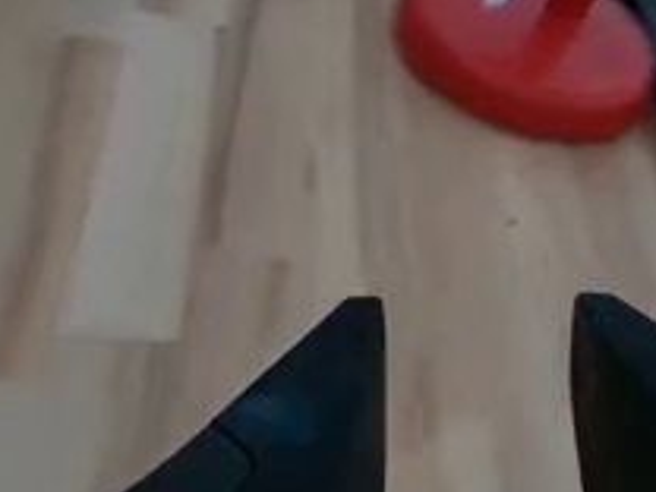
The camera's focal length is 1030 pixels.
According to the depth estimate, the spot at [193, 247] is 411 millimetres from the camera.
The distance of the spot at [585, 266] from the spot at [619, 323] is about 373 millimetres.
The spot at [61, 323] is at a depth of 372 millimetres.
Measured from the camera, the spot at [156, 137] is 452 millimetres away.
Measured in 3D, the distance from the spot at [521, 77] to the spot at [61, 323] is 262 millimetres.
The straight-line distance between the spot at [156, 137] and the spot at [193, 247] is 67 millimetres.
